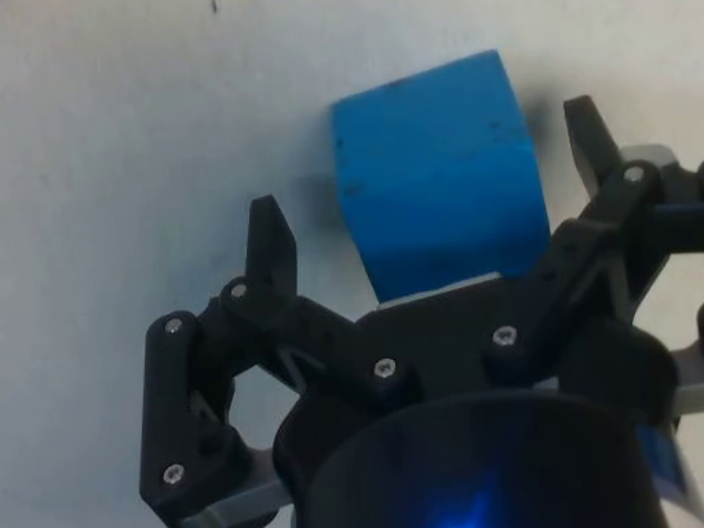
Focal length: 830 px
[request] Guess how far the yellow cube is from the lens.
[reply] I can't tell, because I don't see any yellow cube.
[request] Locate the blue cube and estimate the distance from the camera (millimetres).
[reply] <436, 171>, 208 mm
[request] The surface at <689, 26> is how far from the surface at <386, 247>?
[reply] 107 mm.
